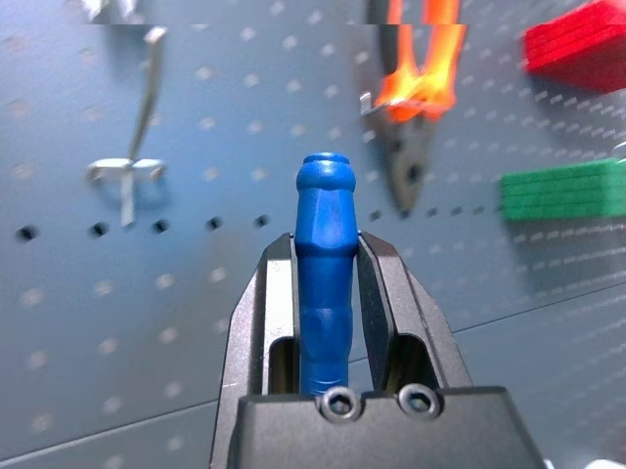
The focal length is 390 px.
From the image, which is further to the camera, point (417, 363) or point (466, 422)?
point (417, 363)

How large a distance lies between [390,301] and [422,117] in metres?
0.20

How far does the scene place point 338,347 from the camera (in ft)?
0.40

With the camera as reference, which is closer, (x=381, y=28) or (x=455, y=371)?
(x=455, y=371)

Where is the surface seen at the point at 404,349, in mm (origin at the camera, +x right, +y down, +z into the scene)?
(20, 25, 85)

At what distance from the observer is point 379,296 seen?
9.5cm

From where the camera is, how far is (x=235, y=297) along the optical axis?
7.68 inches

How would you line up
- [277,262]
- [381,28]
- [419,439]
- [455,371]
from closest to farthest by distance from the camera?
[419,439], [455,371], [277,262], [381,28]

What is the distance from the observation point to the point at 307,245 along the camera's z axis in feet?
0.39

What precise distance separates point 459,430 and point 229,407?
0.04 meters

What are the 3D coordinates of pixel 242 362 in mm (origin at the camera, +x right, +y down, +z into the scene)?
(-14, 25, 75)

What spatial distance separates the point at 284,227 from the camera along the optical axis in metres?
0.21

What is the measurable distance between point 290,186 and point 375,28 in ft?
0.42

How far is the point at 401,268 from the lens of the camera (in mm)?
103

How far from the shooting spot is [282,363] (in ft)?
0.27

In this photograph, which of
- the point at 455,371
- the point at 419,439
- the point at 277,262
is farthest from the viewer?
the point at 277,262

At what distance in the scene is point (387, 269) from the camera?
4.04 inches

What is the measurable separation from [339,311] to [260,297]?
1.47 inches

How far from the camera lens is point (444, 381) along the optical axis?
0.237ft

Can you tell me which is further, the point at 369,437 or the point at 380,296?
the point at 380,296

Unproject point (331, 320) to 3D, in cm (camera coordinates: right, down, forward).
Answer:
(0.6, 2.6, 12.0)

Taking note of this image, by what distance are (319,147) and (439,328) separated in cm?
16.3
